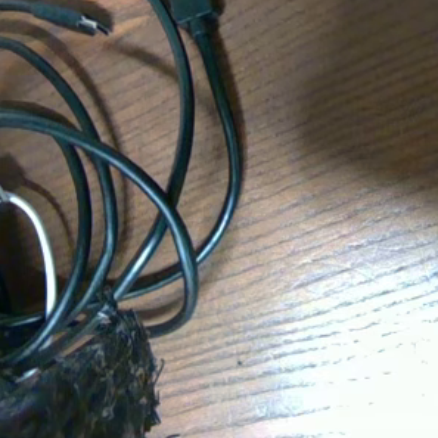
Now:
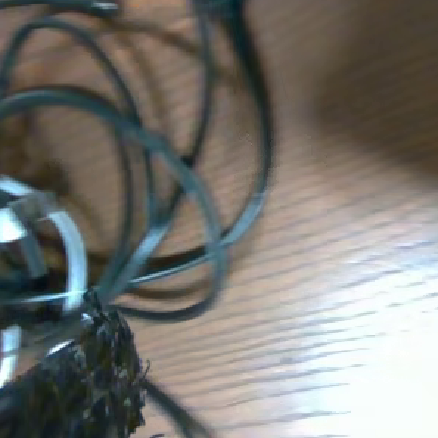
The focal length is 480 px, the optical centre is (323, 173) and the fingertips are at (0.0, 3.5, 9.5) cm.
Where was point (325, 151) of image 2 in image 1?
[295, 163]
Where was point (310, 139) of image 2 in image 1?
[280, 154]
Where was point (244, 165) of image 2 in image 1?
[217, 189]
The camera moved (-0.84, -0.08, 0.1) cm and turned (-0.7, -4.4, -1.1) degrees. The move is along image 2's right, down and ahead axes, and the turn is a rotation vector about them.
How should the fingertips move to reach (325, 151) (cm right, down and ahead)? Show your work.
Same point in image 1: (295, 163)
Lens distortion: small
With the camera's turn undone = (295, 163) rotated by (0.7, 4.4, 1.1) degrees = (332, 157)
Parallax in x = 332 − 325 = 7 px, too small to triangulate
Depth ≈ 16.5 cm
Right of the camera = (x − centre x) × depth / focal length = (325 − 323) × 16.5 / 480 = 0.1 cm
Down from the camera = (y − centre y) × depth / focal length = (151 − 173) × 16.5 / 480 = -0.8 cm
From the fingertips = (right, down, depth) − fingertips = (0.1, -0.8, 16.5) − (0.0, 3.5, 9.5) = (0.1, -4.3, 7.0) cm
Between the fingers? no
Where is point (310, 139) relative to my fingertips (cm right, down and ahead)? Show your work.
Same point in image 1: (280, 154)
Lens distortion: small
With the camera's turn undone = (280, 154) rotated by (0.7, 4.4, 1.1) degrees = (317, 148)
Parallax in y = 148 − 139 = 9 px, too small to triangulate
Depth ≈ 16.6 cm
Right of the camera = (x − centre x) × depth / focal length = (310 − 323) × 16.6 / 480 = -0.4 cm
Down from the camera = (y − centre y) × depth / focal length = (139 − 173) × 16.6 / 480 = -1.2 cm
From the fingertips = (right, down, depth) − fingertips = (-0.4, -1.2, 16.6) − (0.0, 3.5, 9.5) = (-0.4, -4.7, 7.1) cm
Between the fingers? no
